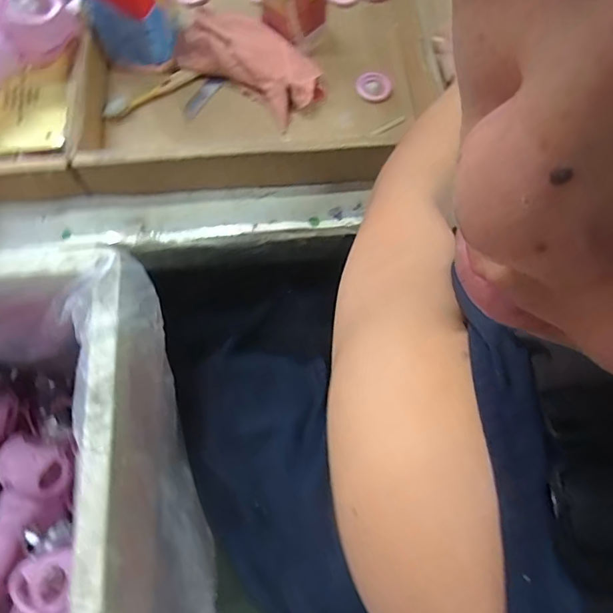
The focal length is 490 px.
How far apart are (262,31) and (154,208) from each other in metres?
0.234

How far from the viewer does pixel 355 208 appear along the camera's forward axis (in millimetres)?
485

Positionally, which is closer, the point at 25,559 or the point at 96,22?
the point at 96,22

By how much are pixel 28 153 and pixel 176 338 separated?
0.232 meters

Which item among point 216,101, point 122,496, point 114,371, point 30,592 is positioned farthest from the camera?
point 30,592

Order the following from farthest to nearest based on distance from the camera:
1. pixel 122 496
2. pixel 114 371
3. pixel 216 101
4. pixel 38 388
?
pixel 38 388 > pixel 216 101 > pixel 122 496 > pixel 114 371

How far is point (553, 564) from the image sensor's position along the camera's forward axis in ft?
0.360

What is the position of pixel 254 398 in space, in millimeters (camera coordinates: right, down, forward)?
(-56, 98, 519)

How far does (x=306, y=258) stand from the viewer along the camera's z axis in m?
0.507

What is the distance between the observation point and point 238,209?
1.589ft

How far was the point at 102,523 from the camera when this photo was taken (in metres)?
0.369

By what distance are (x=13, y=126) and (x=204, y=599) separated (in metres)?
0.518

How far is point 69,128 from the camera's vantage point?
0.449 meters

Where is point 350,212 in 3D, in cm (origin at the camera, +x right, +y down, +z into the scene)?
(4.3, -9.4, 48.4)

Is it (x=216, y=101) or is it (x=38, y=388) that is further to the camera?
(x=38, y=388)

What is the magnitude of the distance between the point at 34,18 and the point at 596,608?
556mm

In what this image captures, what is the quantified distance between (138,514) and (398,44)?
22.76 inches

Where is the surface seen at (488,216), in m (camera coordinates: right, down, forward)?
(0.028, -0.014, 0.074)

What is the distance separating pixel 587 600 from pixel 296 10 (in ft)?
1.764

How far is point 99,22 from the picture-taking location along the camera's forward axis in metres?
0.489

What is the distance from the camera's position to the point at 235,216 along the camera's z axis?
48.2cm

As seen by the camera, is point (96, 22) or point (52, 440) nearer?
point (96, 22)

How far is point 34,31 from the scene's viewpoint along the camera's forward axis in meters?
0.444
